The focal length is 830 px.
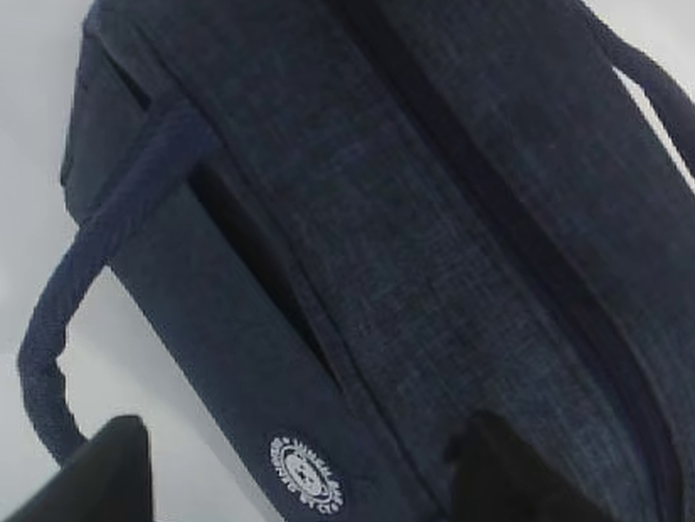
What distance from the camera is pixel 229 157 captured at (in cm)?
18.2

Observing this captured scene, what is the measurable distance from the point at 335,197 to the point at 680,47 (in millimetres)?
343

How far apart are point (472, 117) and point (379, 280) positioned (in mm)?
47

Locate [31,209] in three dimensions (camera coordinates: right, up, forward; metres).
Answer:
(-0.139, 0.023, 0.355)

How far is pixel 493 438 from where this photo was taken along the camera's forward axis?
0.358 feet

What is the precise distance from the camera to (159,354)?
36.4 centimetres

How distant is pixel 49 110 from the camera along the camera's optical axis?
36.1 cm

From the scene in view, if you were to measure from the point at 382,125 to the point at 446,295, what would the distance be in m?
0.042

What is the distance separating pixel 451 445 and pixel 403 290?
3.6 centimetres

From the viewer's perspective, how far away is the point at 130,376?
359mm

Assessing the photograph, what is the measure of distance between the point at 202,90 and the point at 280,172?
0.082 feet

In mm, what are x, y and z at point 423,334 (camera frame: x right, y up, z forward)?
(17, -17, 190)

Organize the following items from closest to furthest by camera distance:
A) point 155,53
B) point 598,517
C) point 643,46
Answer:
1. point 598,517
2. point 155,53
3. point 643,46

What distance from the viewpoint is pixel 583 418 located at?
0.197 m

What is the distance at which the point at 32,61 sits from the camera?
0.361m

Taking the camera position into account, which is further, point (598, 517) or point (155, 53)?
point (155, 53)

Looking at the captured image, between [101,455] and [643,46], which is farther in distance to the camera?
[643,46]

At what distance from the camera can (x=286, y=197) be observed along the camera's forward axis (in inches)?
7.13

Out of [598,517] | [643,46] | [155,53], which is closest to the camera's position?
[598,517]

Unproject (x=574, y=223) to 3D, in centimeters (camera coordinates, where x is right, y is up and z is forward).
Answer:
(5.5, 0.9, 20.5)

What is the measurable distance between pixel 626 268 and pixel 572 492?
0.120m

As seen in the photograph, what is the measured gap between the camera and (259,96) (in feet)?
0.601

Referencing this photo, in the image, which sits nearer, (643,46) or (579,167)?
(579,167)
